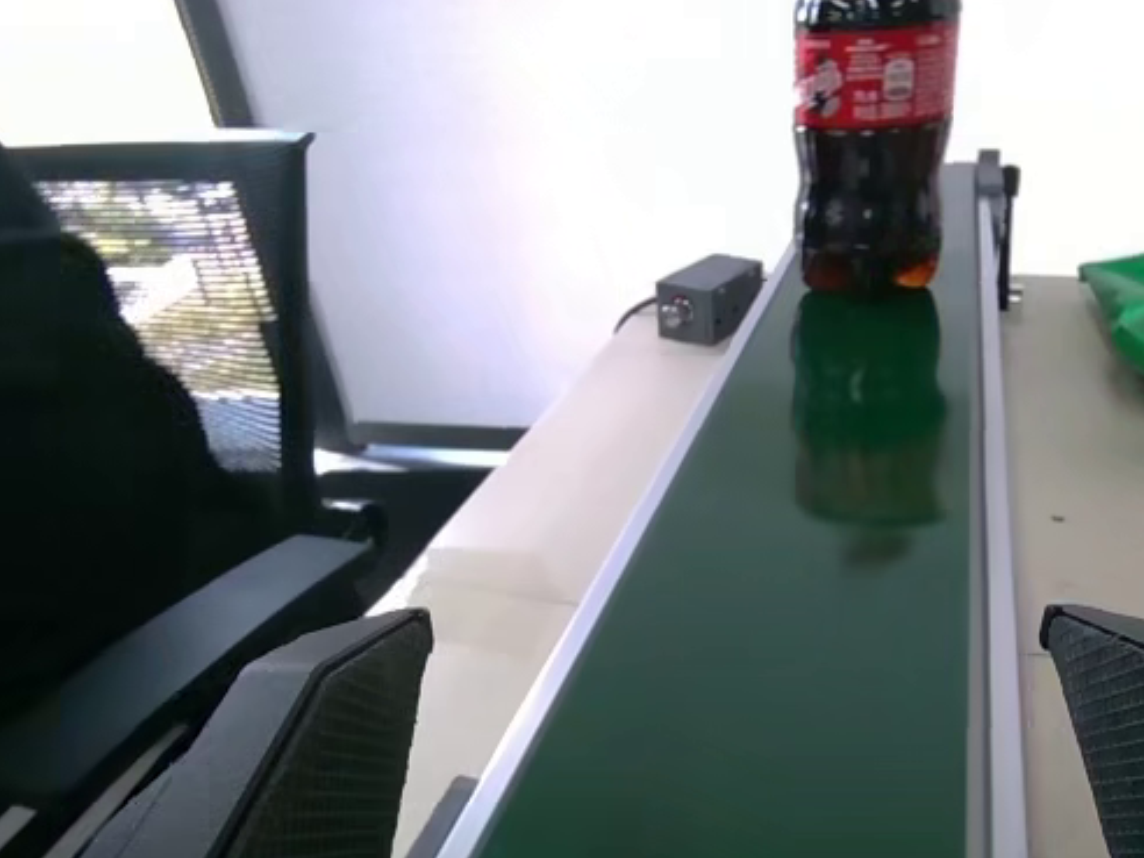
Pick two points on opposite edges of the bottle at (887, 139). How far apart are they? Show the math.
True span ≈ 5.7 cm
Edges: (796, 136), (945, 141)
Span in pixels = sqrt((945 - 796)^2 + (141 - 136)^2) = 149 px
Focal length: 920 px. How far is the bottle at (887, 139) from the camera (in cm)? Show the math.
Distance = focal length * true span / span in pixels = 920 * 5.7 / 149 = 35.2 cm
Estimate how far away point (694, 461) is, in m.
0.268
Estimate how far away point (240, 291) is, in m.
0.754
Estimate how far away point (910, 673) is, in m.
0.182
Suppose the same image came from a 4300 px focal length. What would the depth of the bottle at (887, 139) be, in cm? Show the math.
Distance = focal length * true span / span in pixels = 4300 * 5.7 / 149 = 164.5 cm
